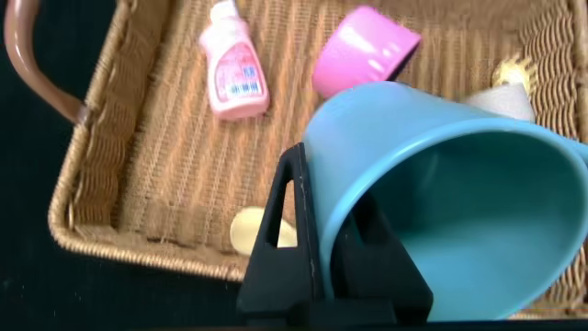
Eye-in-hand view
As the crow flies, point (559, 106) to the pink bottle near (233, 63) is 29.6 centimeters.
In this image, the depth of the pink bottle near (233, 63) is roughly 26.8 centimeters.
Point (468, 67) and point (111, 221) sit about 38.7 centimeters from each other.
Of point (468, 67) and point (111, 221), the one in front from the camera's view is point (111, 221).
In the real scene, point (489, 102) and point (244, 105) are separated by 21.7 centimeters, point to point.
